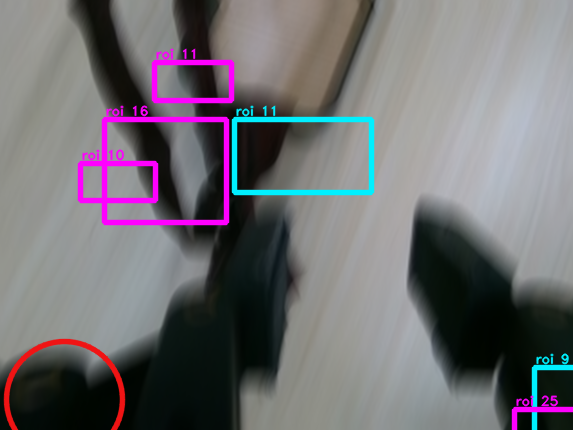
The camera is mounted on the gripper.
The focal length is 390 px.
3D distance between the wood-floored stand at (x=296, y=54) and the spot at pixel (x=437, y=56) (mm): 96
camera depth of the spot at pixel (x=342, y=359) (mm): 239
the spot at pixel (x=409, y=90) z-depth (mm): 254
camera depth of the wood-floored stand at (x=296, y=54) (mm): 252
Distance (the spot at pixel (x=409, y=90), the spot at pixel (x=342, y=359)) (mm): 180
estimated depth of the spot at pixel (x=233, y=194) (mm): 218
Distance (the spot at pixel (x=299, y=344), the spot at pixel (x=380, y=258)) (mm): 74
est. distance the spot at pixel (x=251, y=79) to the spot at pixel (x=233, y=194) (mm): 83
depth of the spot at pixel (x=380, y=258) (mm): 244
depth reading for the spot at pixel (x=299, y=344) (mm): 242
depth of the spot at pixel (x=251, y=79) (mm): 252
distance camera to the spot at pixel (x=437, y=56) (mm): 255
